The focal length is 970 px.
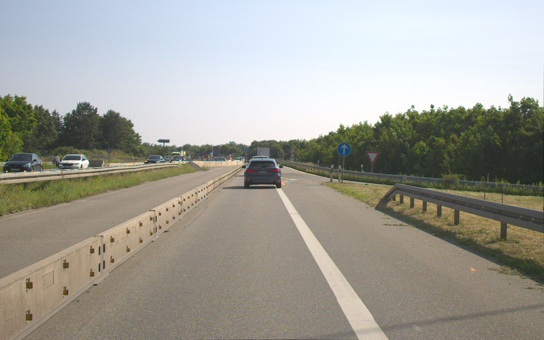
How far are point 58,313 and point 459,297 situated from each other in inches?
171

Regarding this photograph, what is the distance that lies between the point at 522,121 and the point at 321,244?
179 ft

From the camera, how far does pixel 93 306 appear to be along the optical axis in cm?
965

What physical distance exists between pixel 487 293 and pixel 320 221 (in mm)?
11767

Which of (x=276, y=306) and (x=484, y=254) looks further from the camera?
(x=484, y=254)

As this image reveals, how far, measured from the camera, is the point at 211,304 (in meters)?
9.87

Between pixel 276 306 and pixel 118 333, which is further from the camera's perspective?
pixel 276 306

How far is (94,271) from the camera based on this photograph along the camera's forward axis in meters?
10.7

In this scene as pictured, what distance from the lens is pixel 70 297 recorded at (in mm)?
9054

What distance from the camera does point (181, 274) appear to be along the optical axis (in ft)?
40.5

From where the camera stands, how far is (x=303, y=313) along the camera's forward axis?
930 centimetres

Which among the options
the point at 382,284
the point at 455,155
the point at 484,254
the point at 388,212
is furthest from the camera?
the point at 455,155

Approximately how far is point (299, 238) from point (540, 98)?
177ft

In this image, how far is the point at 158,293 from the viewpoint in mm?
10600

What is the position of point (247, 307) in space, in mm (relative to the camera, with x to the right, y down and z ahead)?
(-226, 1402, 9741)

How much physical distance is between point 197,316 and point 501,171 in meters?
60.1

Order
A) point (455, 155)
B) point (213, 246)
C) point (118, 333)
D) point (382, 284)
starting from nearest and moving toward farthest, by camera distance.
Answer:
point (118, 333) < point (382, 284) < point (213, 246) < point (455, 155)

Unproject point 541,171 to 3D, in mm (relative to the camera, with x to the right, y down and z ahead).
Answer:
(17418, 338, 62325)

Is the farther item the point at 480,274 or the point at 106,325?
the point at 480,274

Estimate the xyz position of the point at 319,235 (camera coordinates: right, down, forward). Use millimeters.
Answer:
(939, 1309, 18660)

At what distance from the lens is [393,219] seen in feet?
76.8

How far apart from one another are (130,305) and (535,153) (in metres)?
56.2

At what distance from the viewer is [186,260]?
14110mm
